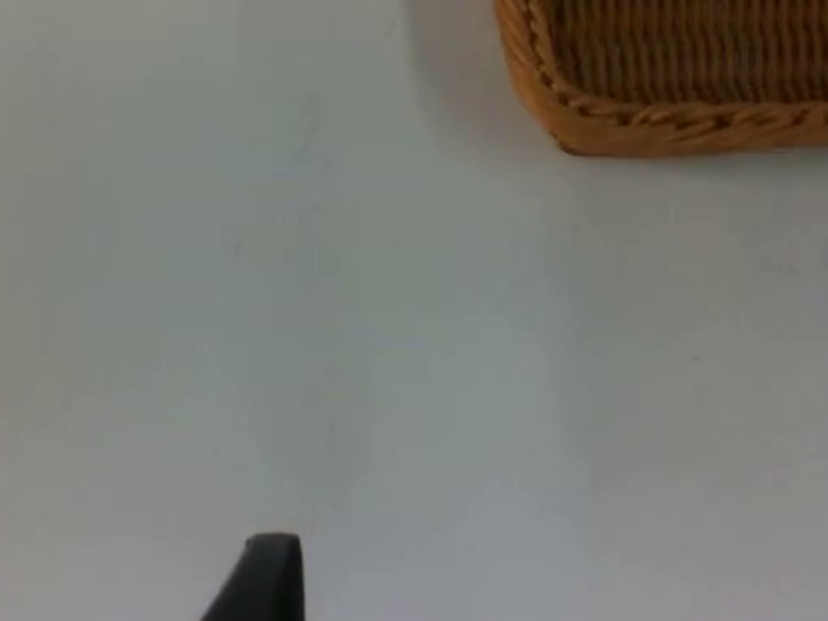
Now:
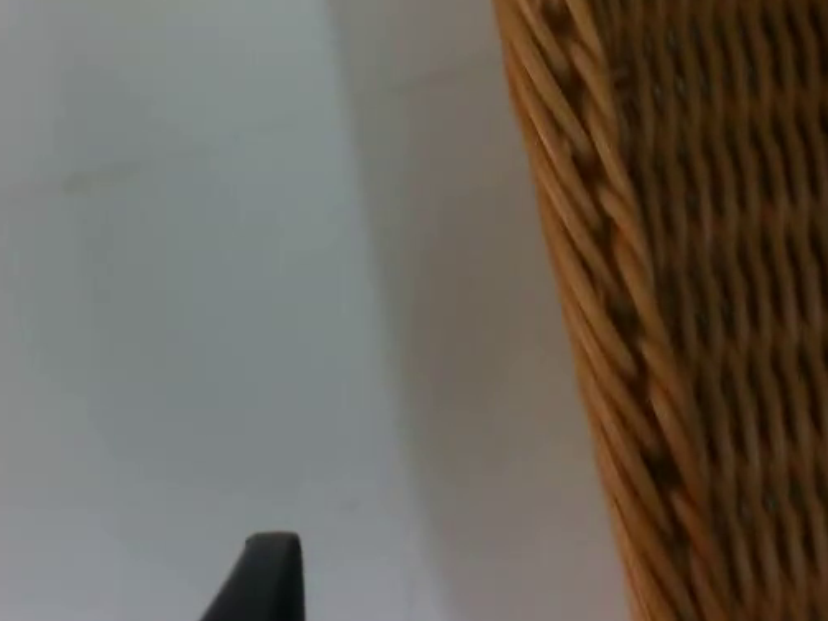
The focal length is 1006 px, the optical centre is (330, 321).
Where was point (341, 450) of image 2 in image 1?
out of view
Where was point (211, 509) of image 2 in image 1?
out of view
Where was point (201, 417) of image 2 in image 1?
out of view
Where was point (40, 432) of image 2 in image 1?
out of view
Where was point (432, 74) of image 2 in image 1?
out of view
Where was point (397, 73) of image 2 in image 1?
out of view
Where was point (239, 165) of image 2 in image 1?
out of view
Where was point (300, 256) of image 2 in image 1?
out of view
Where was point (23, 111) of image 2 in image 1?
out of view
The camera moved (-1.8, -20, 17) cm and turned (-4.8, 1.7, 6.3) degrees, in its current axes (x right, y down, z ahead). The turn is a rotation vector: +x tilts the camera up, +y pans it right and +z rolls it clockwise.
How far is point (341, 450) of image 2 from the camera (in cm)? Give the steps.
Same point in image 1: out of view, so can't triangulate
Depth ≈ 21.9 cm
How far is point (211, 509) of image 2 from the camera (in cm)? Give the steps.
Same point in image 1: out of view, so can't triangulate
Depth ≈ 21.5 cm
